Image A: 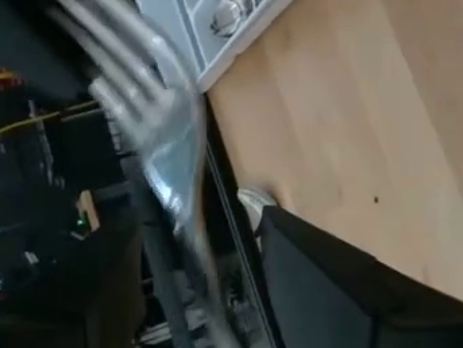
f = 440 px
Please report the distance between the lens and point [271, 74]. Around 426 mm.
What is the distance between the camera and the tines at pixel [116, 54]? About 98 mm.
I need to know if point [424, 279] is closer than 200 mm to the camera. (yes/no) no
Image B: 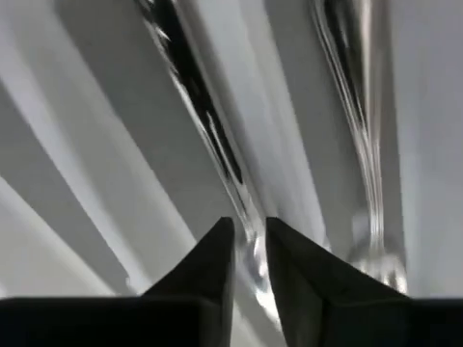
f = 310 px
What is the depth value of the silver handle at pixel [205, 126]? Somewhere near 115 mm.
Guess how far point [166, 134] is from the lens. 115 mm.
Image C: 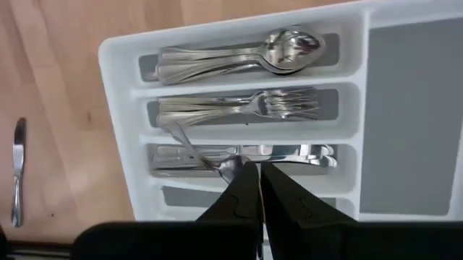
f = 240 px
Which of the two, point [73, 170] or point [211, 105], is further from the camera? Point [73, 170] is more distant.
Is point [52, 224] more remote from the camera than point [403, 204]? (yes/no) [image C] yes
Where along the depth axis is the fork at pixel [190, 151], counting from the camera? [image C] That's 292 mm.
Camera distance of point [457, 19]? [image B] Maybe 98 mm.
